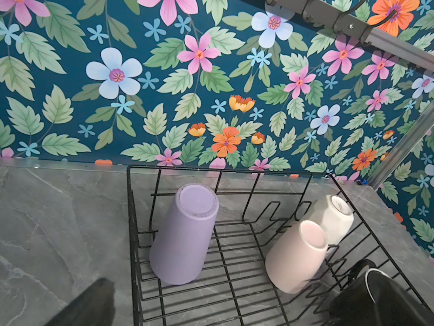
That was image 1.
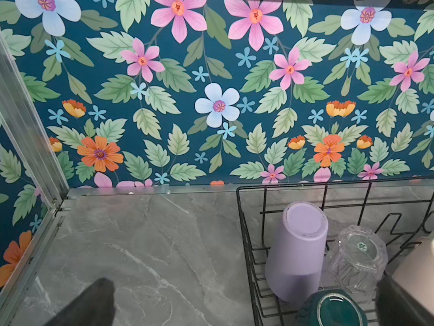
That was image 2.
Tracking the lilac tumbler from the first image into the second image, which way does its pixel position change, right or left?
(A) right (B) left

(A) right

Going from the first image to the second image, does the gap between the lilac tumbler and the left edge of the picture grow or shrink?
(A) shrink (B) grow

(B) grow

